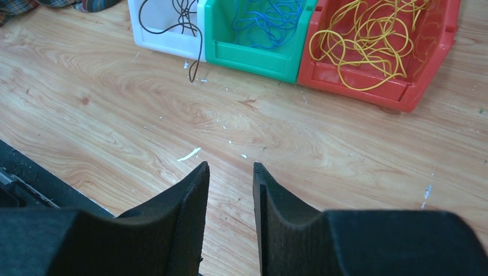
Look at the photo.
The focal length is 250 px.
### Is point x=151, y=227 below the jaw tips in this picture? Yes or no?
Yes.

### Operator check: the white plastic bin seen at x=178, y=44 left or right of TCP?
left

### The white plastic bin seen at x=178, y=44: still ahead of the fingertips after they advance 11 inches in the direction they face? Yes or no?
No.

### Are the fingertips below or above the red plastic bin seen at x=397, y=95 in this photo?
Below.

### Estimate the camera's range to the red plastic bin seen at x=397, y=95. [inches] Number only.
9.5

